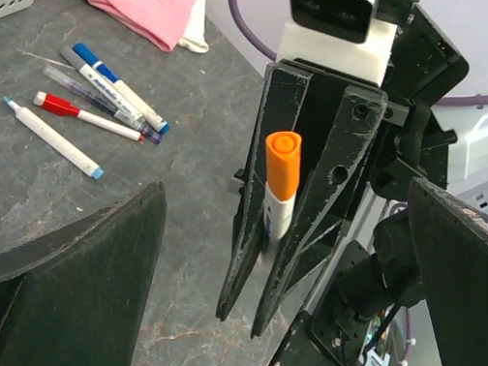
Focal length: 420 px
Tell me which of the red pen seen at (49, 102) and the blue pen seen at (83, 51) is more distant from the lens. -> The blue pen.
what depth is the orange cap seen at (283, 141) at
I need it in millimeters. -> Approx. 148 mm.
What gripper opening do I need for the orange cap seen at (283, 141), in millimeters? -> Approx. 12 mm.
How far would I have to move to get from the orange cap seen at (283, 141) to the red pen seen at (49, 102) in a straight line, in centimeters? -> Approx. 34.9 cm.
